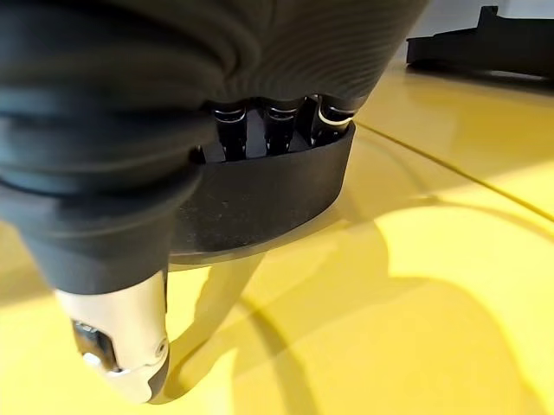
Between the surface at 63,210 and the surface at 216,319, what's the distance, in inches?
~3.4 inches.

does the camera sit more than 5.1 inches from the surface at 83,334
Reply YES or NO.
NO.

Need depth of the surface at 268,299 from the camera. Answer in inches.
~5.0 inches.

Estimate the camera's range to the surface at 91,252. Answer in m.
~0.060 metres.

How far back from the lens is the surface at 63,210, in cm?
~5.3 centimetres.

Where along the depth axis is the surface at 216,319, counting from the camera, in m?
~0.123 metres.

